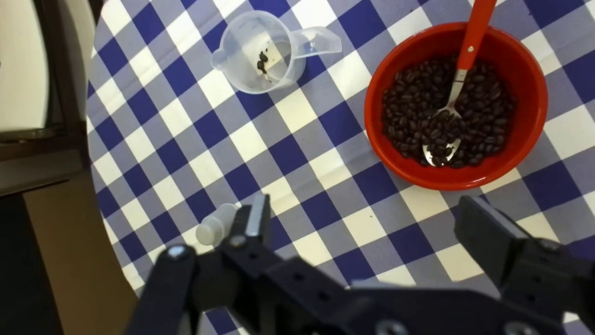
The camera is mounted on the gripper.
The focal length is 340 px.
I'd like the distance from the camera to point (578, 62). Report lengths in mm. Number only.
333

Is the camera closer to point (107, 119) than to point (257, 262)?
no

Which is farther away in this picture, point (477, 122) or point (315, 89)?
point (315, 89)

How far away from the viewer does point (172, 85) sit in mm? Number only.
485

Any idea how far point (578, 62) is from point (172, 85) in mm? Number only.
476

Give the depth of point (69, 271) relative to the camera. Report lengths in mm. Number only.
1038

